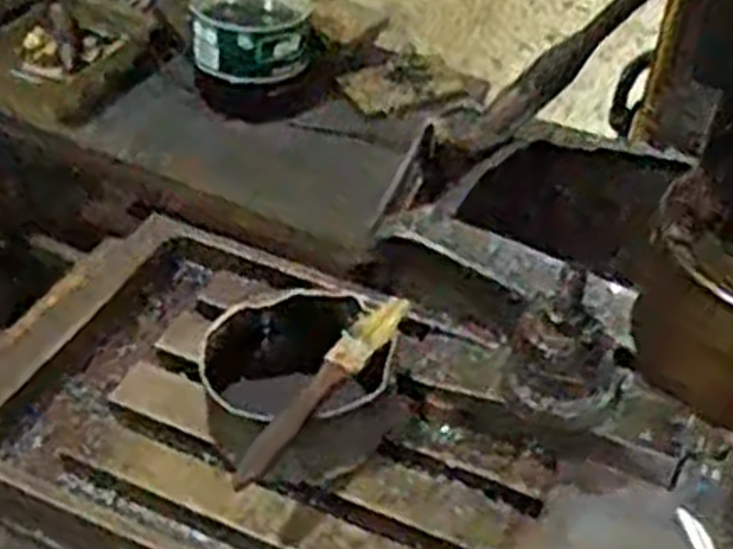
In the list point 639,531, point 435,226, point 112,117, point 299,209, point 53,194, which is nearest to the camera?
point 639,531

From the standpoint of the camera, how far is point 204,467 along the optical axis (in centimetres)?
59.8

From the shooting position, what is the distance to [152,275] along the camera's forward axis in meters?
0.75

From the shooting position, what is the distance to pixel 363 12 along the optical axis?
1.70 meters

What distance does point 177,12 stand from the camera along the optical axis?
183.1 cm

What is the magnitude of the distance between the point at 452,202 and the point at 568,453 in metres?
0.23

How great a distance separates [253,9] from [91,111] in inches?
11.33

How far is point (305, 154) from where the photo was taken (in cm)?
146.1

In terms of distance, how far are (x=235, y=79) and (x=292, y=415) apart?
3.729 feet

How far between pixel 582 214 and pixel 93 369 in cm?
39.5

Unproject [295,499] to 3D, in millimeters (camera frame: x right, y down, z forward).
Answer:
(-39, 124, 587)

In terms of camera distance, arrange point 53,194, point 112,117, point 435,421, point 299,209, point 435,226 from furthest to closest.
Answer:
point 53,194 → point 112,117 → point 299,209 → point 435,226 → point 435,421

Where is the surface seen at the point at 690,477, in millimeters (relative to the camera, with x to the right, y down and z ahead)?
(178, 112, 579)

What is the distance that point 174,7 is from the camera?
6.011ft

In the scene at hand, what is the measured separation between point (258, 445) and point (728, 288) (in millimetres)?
242

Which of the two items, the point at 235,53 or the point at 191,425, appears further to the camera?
the point at 235,53

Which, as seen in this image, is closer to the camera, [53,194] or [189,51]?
[189,51]

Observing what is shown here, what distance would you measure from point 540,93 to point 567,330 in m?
0.17

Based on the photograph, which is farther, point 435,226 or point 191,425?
point 435,226

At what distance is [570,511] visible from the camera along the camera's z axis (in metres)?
0.58

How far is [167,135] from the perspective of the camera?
60.96 inches

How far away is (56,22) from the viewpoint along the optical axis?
171.7cm

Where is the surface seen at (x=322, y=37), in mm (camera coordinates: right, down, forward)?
(-66, -356, 1602)
